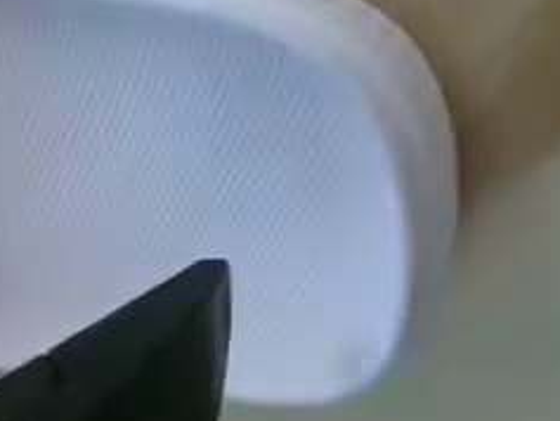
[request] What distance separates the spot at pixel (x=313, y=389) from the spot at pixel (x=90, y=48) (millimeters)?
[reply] 83 mm
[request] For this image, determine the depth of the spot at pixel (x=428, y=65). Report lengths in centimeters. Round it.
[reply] 14 cm
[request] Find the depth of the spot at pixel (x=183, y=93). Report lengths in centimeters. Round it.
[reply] 15 cm
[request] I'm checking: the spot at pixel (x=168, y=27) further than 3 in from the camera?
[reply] yes
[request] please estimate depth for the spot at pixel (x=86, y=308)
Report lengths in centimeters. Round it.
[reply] 18 cm
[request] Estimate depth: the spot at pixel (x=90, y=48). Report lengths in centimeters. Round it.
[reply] 15 cm
